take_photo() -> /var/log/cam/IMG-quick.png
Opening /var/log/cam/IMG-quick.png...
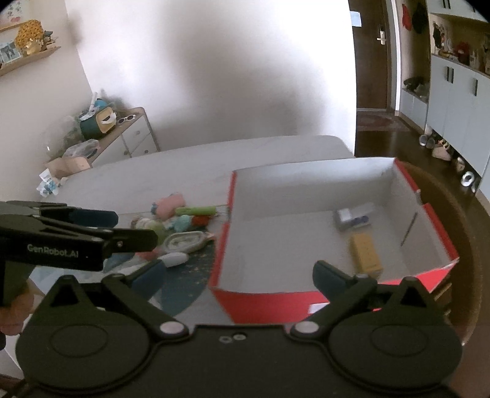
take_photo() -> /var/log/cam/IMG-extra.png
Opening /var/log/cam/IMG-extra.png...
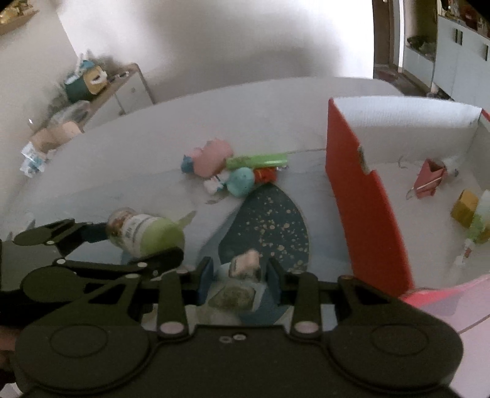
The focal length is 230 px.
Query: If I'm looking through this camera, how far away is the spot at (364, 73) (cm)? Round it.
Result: 93
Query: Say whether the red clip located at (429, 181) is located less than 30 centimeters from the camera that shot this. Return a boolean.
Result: True
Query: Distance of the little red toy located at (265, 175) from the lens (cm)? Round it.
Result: 28
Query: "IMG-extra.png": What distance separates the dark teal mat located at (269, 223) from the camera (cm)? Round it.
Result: 25
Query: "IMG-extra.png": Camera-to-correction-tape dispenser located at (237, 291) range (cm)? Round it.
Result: 12
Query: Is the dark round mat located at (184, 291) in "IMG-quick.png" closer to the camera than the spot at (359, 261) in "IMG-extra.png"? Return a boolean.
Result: False
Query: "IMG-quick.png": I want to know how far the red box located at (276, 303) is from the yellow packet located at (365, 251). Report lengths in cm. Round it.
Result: 15
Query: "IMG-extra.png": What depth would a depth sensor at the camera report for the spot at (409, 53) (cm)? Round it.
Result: 148
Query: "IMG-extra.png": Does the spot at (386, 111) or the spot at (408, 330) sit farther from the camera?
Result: spot at (386, 111)
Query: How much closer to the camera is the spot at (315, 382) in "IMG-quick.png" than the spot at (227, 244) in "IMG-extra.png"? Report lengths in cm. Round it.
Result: 20
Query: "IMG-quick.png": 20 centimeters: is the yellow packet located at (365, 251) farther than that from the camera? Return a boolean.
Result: True
